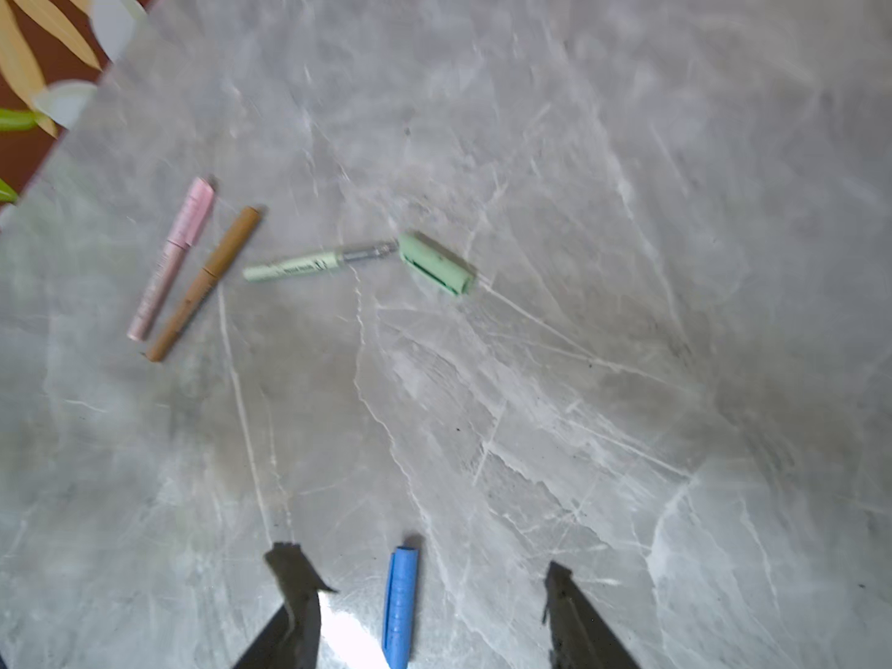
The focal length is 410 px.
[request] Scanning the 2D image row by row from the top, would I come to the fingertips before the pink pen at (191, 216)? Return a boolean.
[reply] False
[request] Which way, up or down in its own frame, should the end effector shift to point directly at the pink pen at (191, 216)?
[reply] up
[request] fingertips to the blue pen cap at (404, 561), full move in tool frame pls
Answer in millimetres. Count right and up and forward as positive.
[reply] -12, -107, 99
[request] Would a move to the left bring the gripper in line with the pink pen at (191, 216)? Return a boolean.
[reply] True
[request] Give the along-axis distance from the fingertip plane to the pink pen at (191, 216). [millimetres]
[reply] 301
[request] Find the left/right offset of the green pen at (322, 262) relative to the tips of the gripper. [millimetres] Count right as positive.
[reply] -73
